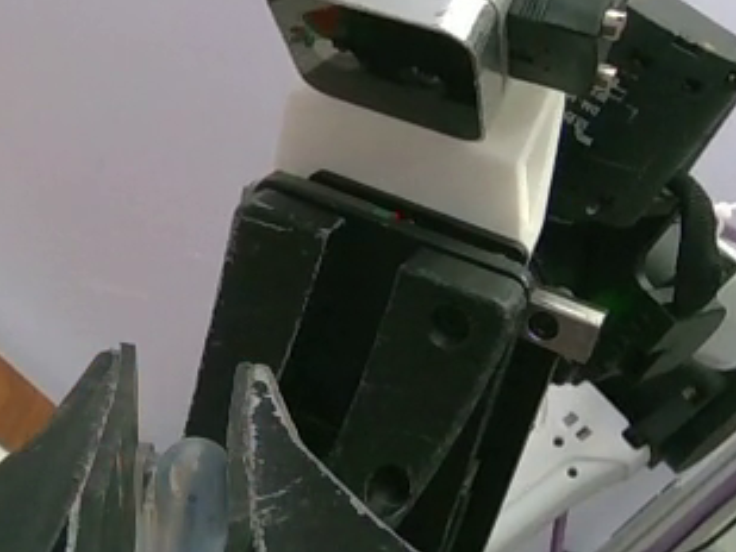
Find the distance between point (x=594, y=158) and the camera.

Roughly 0.242 m

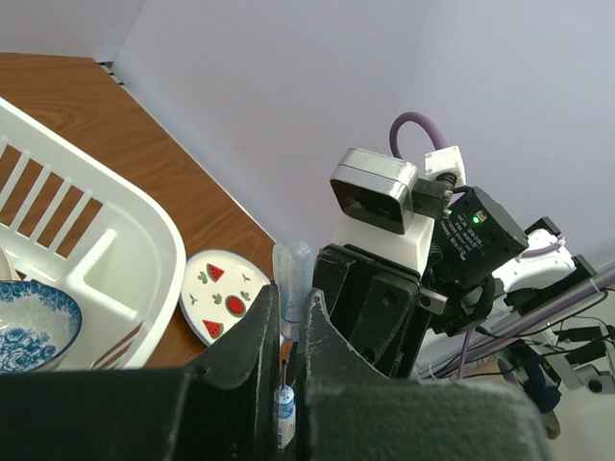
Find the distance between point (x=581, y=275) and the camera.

Roughly 0.459 m

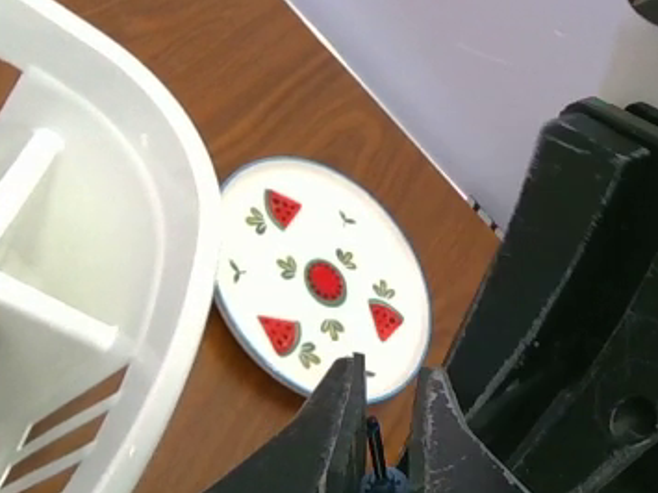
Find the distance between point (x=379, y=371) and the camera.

Roughly 0.557 m

